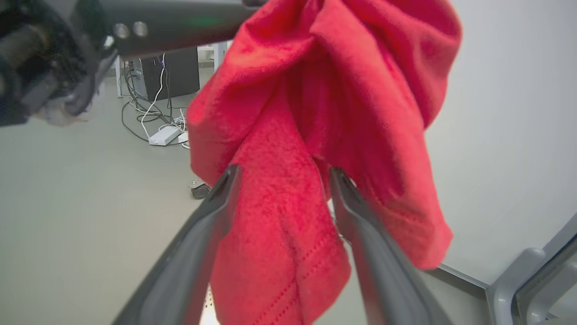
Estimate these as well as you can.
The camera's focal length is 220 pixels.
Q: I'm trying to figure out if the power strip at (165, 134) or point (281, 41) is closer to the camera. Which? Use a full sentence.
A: When the power strip at (165, 134) and point (281, 41) are compared by distance to the camera, the closer is point (281, 41).
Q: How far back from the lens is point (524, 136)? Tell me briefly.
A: Looking through the camera, point (524, 136) is about 16.4 inches away.
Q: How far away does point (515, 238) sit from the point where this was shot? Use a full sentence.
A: From where the picture was taken, point (515, 238) is about 19.2 inches away.
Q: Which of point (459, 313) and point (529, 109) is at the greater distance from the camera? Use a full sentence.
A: Depth comparison of point (459, 313) and point (529, 109): the farther is point (459, 313).
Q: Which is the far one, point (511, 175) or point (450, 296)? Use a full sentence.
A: Depth comparison of point (511, 175) and point (450, 296): the farther is point (450, 296).
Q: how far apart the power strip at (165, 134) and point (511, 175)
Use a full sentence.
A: As the crow flies, the power strip at (165, 134) to point (511, 175) is 54.1 inches.
